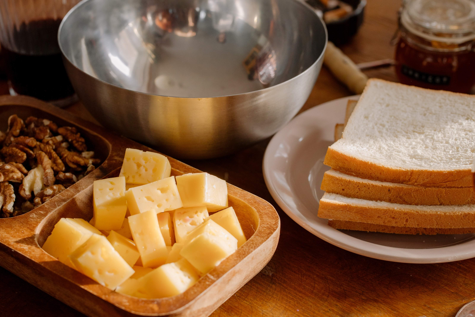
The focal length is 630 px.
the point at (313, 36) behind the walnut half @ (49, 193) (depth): 11.5 cm
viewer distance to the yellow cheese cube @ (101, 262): 35.1 cm
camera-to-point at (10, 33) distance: 53.4 cm
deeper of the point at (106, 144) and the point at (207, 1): the point at (207, 1)
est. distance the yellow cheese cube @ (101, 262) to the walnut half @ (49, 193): 9.6 cm
